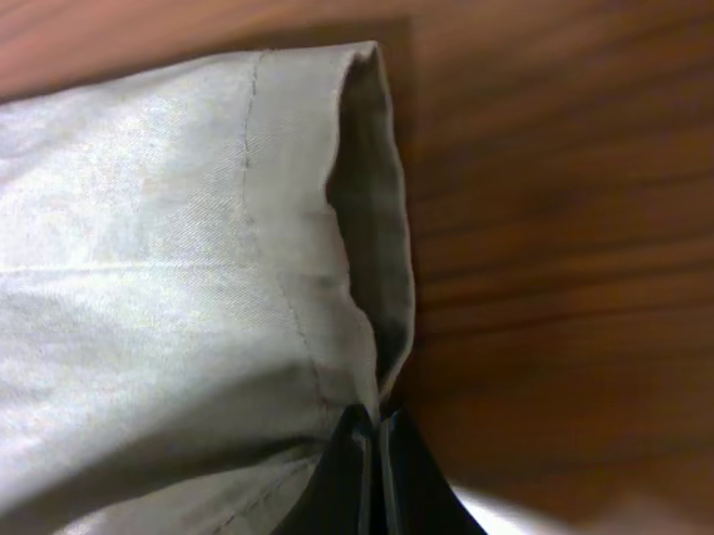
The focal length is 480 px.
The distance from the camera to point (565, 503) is 0.087 meters.
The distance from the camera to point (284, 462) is 0.108 meters.
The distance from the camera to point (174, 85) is 0.108 meters.
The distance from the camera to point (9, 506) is 0.134 meters.
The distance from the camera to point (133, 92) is 0.111 meters.
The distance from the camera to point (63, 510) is 0.131 meters.
